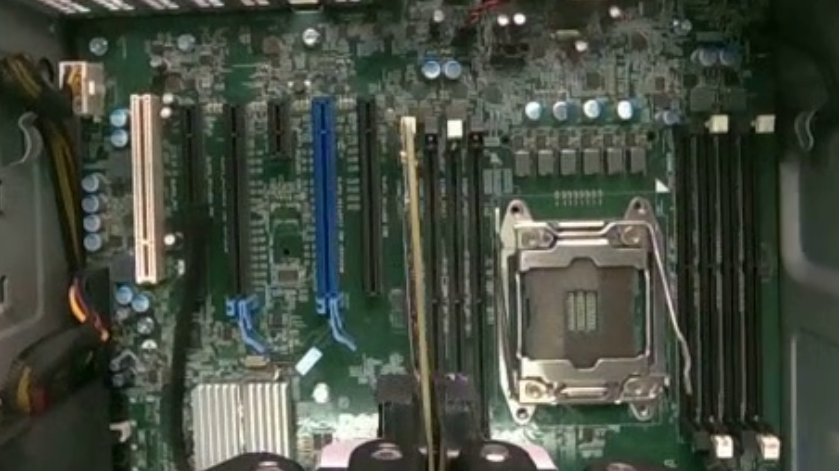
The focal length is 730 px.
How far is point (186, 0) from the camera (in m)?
0.320
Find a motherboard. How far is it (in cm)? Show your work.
Location: (589, 143)
Edge pixels: (89, 252), (777, 221)
Apparent size = √((777 − 89)² + (252 − 221)²) = 689 px
True size ≈ 32.1 cm
Depth = focal length × true size / apparent size = 730 × 32.1 / 689 = 34.0 cm
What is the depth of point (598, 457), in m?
0.338
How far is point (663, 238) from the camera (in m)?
0.336
